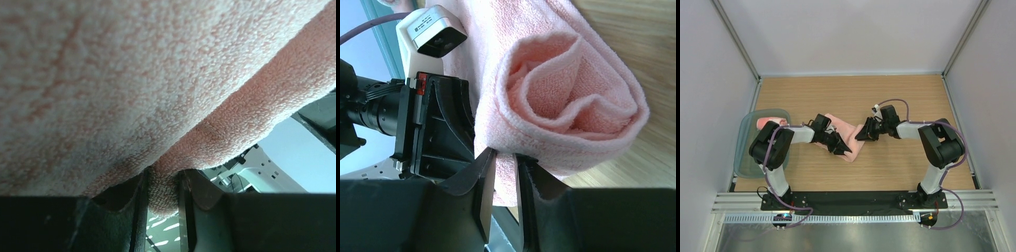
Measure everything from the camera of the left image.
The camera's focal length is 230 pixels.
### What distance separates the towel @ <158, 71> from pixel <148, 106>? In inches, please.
Somewhere around 0.5 inches.

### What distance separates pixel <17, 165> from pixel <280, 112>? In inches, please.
Somewhere around 3.9 inches.

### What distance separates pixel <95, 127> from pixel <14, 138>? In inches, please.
Somewhere around 0.8 inches.

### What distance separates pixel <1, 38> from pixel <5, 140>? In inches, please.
Somewhere around 0.9 inches.

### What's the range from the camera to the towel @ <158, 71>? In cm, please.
The towel @ <158, 71> sits about 6.5 centimeters away.

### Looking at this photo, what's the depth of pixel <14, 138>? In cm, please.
Depth: 5.2 centimeters.

